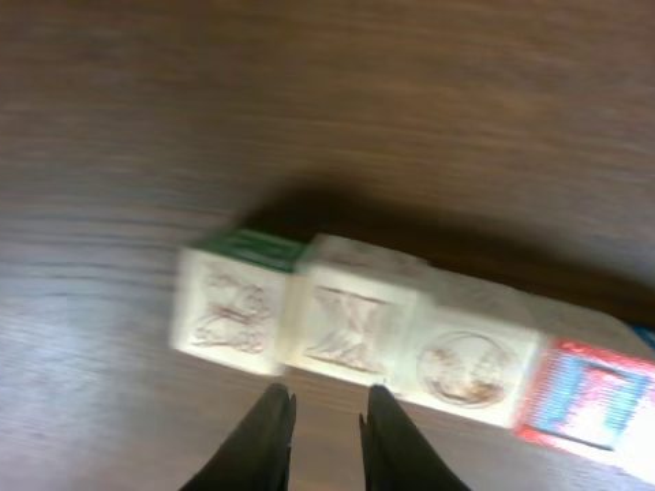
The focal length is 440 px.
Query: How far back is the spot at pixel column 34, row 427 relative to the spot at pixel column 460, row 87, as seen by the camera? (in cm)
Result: 5.5 centimetres
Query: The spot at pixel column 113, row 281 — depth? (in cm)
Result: 15.3 centimetres
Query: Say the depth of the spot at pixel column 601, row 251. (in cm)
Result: 12.6 centimetres
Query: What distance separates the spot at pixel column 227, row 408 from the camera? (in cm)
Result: 15.9 centimetres
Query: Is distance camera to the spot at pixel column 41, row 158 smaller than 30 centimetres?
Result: yes
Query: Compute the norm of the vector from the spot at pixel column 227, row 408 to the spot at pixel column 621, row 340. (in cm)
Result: 12.5 centimetres
